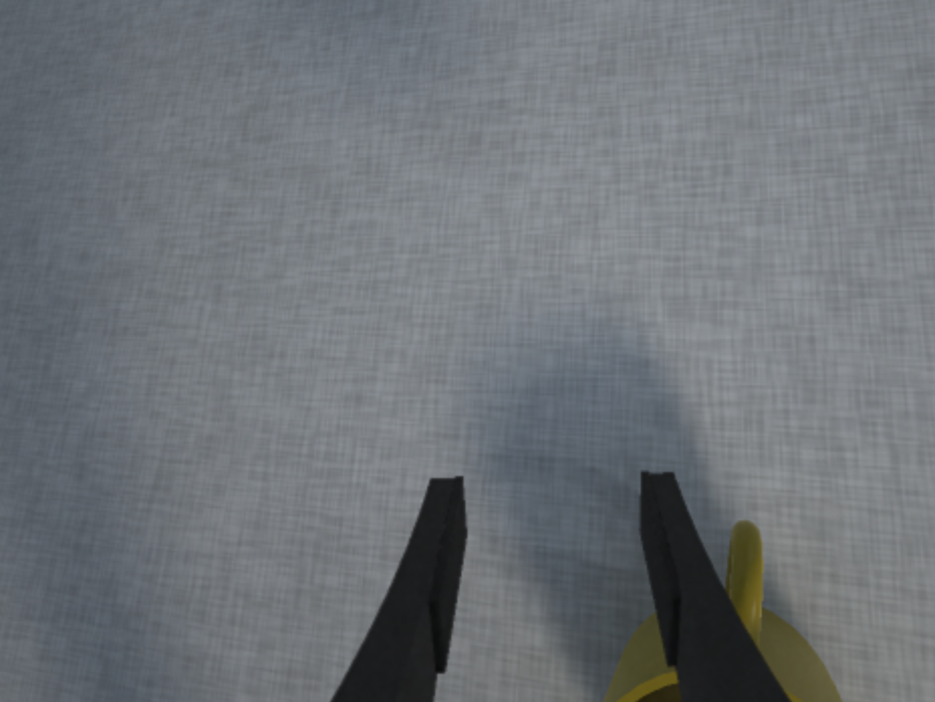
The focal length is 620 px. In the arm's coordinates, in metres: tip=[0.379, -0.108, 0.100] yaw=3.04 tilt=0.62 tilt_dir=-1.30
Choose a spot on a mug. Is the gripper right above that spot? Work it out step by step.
Mug: at (776, 644)
Going straight down, the gripper lands at: (637, 460)
Offset right in the picture: about 0.050 m
Offset up in the picture: about -0.058 m
Picture right, in the arm's axes = (cos(yaw), sin(yaw)) = (cos(3.04), sin(3.04)) = (-0.995, 0.101)
Picture up, in the arm's axes = (-sin(yaw), cos(yaw)) = (-0.101, -0.995)
Move = offset right * picture right + offset up * picture up = 0.050 * (-0.995, 0.101) + (-0.058) * (-0.101, -0.995) = (-0.044, 0.063) m
Target = tip + move = (0.379, -0.108) + (-0.044, 0.063) = (0.335, -0.045) m
Distance to move = sqrt((-0.044)^2 + 0.063^2) = 0.077 m
Lined up (within 0.02 m)? 0.077 >= 0.02, so no
